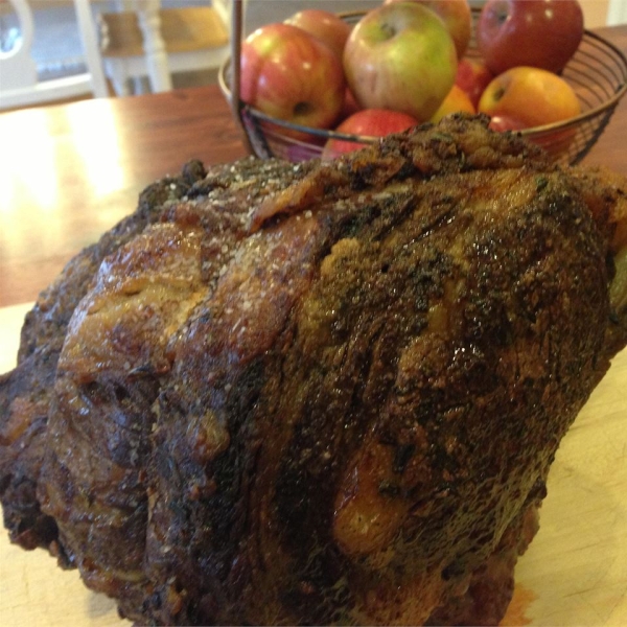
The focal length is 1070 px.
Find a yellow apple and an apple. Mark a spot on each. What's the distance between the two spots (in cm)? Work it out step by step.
Yellow apple: at (530, 97), depth: about 75.8 cm
Apple: at (292, 76), depth: about 73.8 cm
Gap across the image: about 16.8 cm
Depth gap = 75.8 - 73.8 = 2.0 cm
Distance = sqrt(gap across the image^2 + depth gap^2) = sqrt(16.8^2 + 2.0^2) = 16.9 cm
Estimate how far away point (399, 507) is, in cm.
47.6
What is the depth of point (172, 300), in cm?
48.5
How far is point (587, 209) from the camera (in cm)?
51.2
